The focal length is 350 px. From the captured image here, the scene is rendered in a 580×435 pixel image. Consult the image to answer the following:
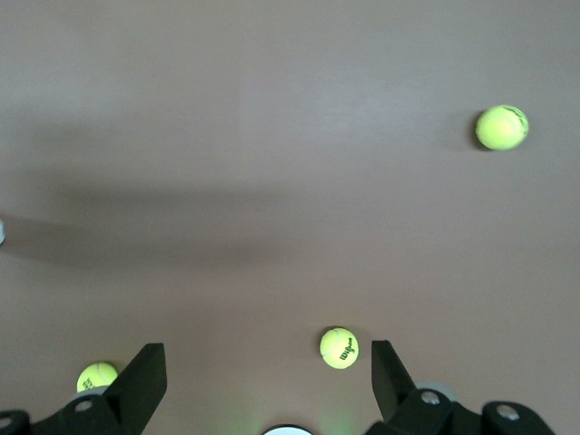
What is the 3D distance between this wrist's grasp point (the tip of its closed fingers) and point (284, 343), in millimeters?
537

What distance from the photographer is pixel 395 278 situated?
0.635 m

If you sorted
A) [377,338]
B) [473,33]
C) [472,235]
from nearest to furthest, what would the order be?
[473,33] → [472,235] → [377,338]

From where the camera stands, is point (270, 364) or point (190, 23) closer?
point (190, 23)

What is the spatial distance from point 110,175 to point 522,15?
71.8cm

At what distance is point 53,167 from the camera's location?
61.0cm

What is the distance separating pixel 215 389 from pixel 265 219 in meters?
0.364

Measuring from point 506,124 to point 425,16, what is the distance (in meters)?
0.208

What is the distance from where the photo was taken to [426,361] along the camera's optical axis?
26.34 inches

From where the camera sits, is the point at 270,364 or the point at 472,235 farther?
the point at 270,364

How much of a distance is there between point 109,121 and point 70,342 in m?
0.437

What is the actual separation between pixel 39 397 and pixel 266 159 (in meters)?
0.678

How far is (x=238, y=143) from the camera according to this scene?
1.943 ft

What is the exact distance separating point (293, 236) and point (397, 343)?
0.289 metres

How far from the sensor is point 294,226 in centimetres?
62.0

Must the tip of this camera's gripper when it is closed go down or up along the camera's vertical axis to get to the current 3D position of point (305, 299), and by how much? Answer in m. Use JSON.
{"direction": "down", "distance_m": 0.089}

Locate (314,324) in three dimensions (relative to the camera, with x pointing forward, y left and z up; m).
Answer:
(0.659, -0.043, -0.199)

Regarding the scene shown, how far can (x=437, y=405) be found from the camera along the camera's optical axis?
100mm

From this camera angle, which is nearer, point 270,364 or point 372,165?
point 372,165

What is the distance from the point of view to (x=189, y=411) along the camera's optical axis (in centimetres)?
71.0

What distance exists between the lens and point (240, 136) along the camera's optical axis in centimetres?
58.9

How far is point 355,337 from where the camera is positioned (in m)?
0.663

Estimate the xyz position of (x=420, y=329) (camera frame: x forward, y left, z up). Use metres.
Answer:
(0.655, -0.240, -0.207)

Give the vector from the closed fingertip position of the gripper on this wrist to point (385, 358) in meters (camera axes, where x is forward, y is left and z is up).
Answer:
(-0.033, -0.046, 0.008)

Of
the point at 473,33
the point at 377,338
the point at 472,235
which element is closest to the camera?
the point at 473,33

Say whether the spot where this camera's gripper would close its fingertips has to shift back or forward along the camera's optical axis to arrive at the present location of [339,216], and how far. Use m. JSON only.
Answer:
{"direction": "forward", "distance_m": 0.450}

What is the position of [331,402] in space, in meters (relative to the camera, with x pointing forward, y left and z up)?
(0.695, -0.078, -0.367)
